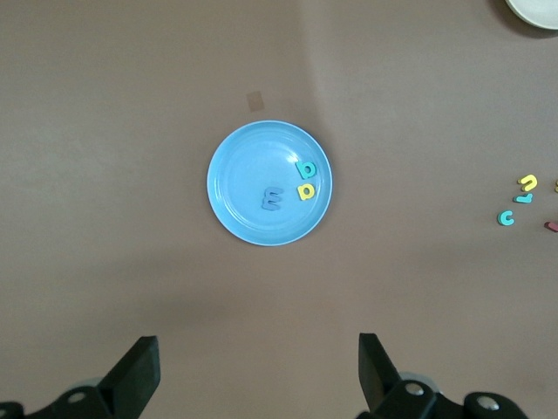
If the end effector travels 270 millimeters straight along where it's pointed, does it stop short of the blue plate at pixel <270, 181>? yes
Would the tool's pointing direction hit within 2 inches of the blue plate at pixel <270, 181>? no
